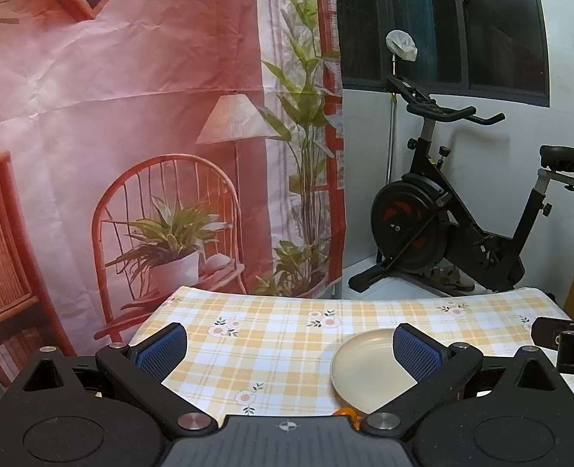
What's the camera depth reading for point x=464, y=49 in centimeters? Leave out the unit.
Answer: 132.6
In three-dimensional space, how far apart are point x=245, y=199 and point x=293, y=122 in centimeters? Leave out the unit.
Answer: 28.6
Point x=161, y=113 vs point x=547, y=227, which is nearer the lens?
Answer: point x=161, y=113
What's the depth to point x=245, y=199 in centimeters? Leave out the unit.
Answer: 88.0
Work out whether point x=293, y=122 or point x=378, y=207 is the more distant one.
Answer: point x=378, y=207
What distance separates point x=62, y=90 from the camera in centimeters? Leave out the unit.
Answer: 45.9
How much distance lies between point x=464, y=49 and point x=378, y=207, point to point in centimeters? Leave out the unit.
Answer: 103.0
